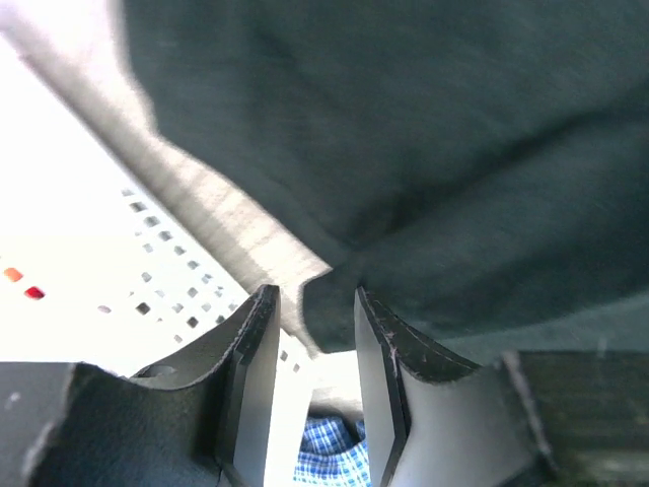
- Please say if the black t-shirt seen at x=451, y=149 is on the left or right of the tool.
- Right
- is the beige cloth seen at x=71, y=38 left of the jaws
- Yes
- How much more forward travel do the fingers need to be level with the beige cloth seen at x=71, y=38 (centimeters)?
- Roughly 12.2 centimeters
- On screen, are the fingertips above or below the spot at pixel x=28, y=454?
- Above
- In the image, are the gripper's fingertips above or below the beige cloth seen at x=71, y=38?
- Below
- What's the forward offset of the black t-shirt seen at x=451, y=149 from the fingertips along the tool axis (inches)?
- Roughly 1.3 inches
